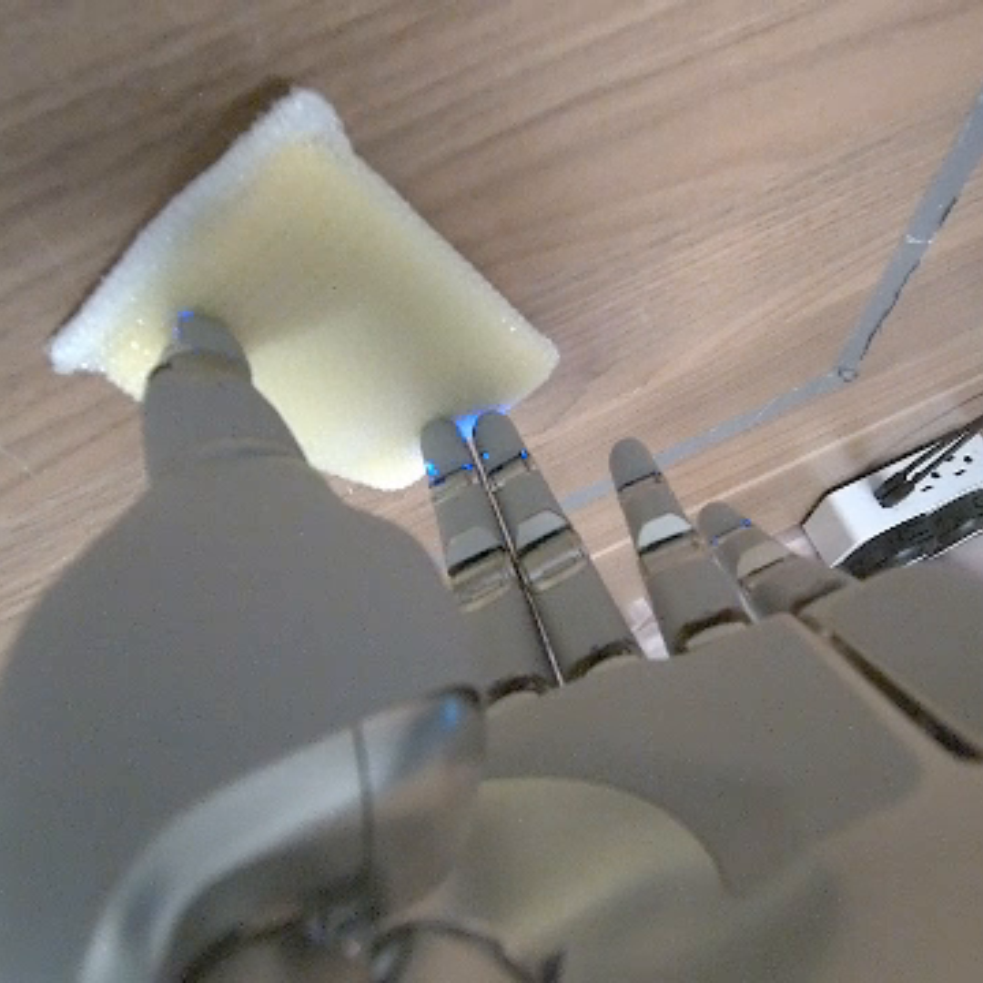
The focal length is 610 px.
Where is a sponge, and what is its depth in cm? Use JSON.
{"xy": [290, 249], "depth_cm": 12.3}
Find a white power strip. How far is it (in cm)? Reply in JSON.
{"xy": [850, 520], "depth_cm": 49.6}
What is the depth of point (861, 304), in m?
0.262
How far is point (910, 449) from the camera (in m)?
0.502
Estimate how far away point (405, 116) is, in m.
0.123
